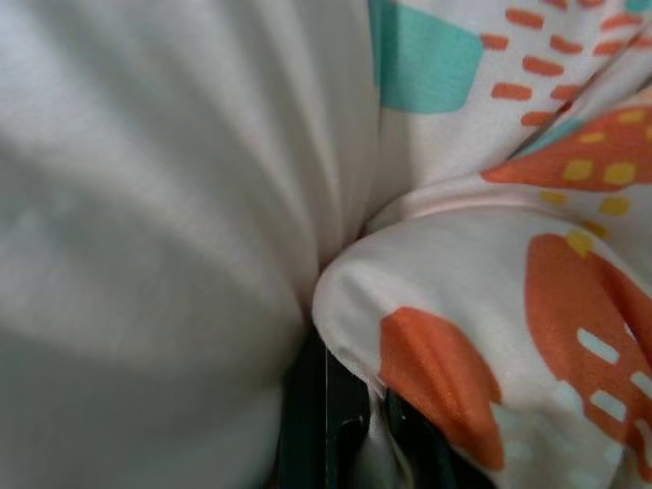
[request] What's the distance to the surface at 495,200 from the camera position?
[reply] about 7.1 cm
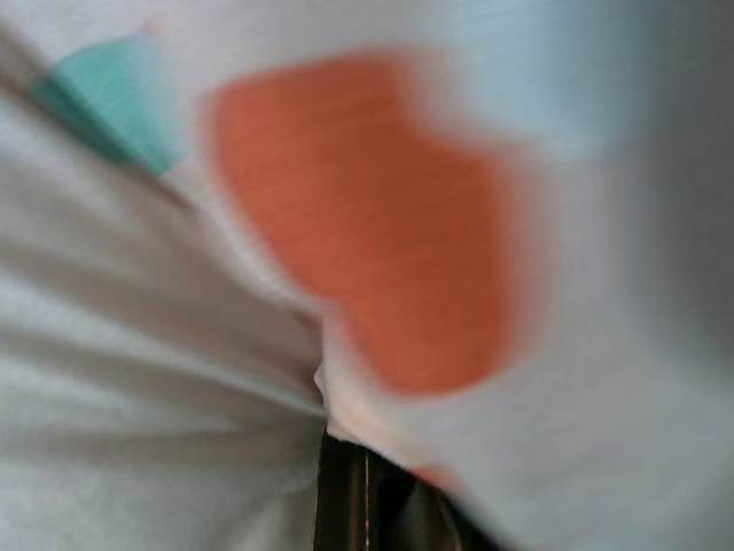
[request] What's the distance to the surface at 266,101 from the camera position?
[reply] about 7.7 cm
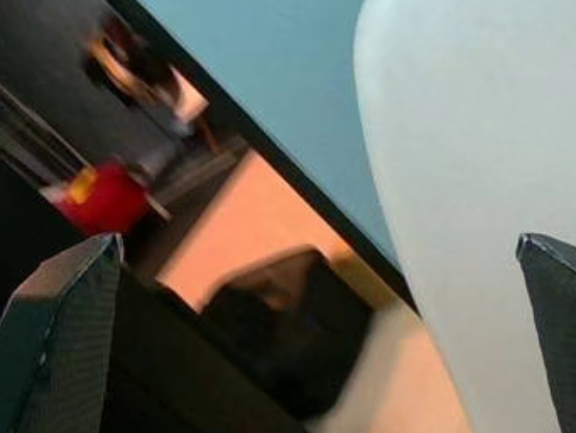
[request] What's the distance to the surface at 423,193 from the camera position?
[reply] about 32.2 cm
